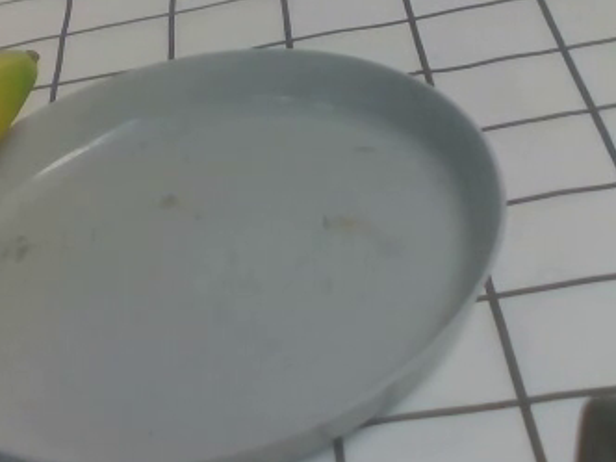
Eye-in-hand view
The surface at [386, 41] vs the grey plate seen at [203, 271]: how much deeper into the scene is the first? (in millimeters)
89

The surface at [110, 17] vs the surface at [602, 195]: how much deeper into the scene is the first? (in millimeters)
133

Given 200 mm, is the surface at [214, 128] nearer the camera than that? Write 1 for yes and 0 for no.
0

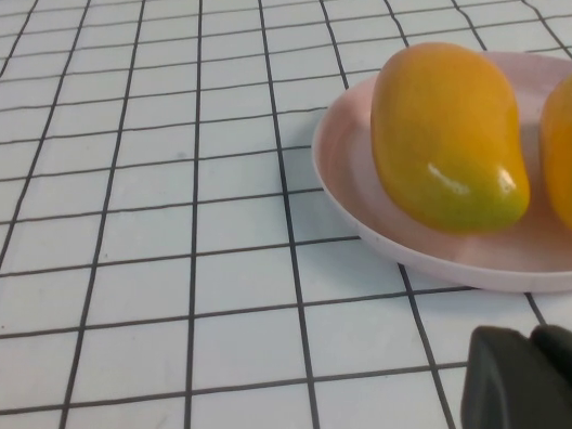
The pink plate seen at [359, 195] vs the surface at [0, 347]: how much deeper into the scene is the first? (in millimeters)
56

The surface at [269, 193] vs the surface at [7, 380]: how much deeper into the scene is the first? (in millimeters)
83

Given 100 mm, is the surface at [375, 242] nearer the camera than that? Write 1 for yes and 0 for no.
0

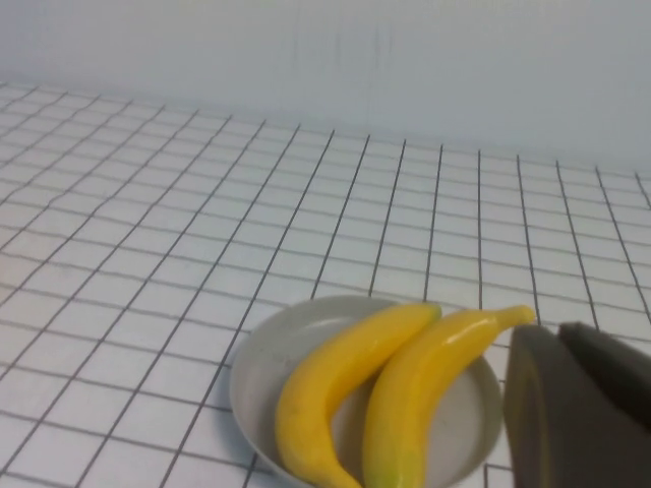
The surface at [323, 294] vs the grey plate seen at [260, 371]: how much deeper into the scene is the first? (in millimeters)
86

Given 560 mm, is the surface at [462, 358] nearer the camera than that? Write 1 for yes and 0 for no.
1

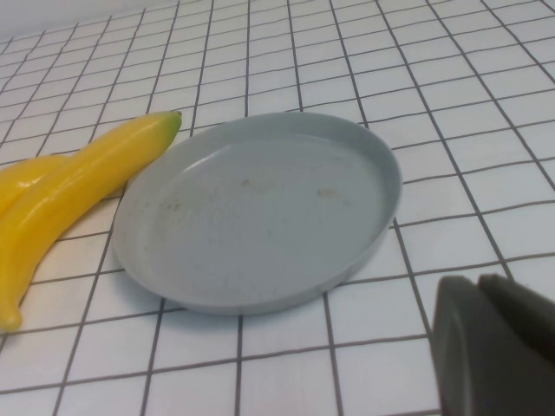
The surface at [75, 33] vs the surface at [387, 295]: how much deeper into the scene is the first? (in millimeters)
409

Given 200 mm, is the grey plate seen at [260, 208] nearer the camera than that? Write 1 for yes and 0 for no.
0

